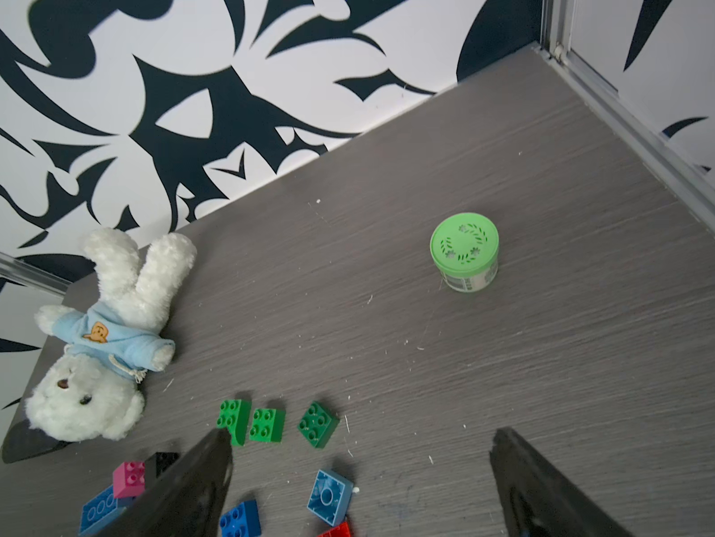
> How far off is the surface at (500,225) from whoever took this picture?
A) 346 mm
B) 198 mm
A
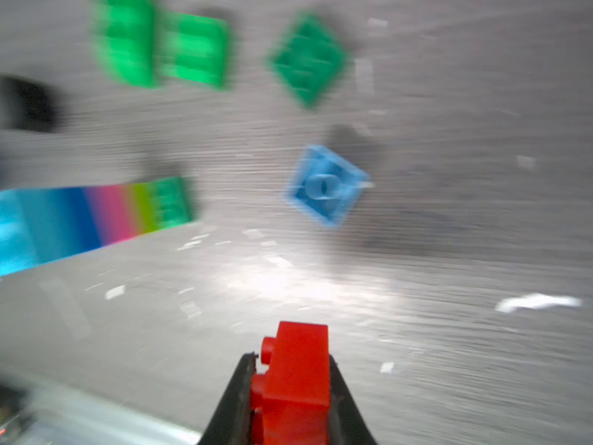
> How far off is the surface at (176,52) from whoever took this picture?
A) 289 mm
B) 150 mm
B
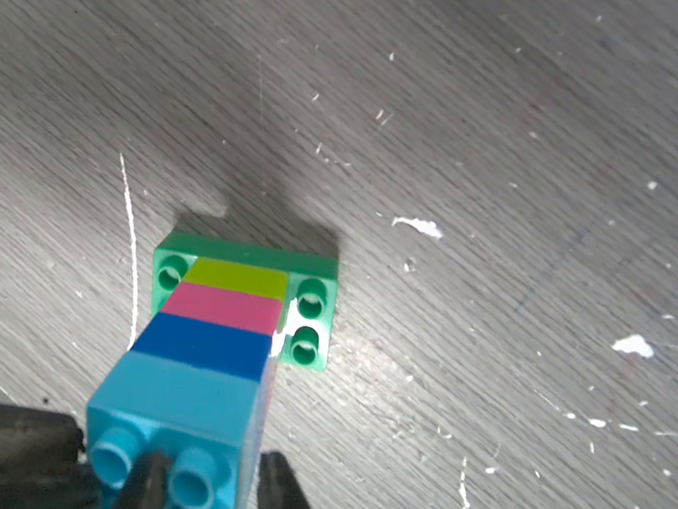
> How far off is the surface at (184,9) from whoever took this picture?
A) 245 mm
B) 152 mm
B
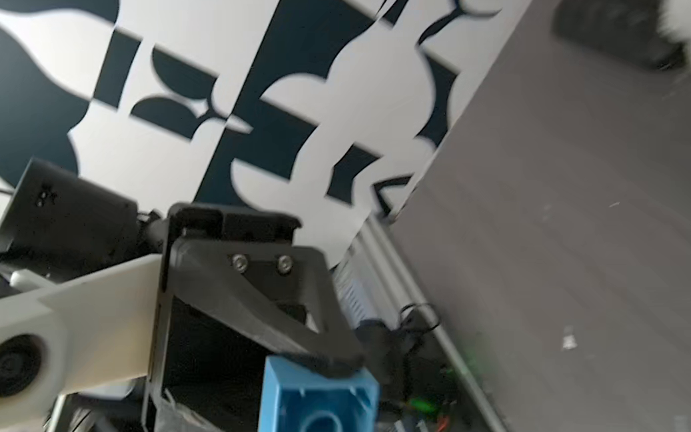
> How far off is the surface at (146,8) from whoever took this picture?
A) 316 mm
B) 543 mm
B
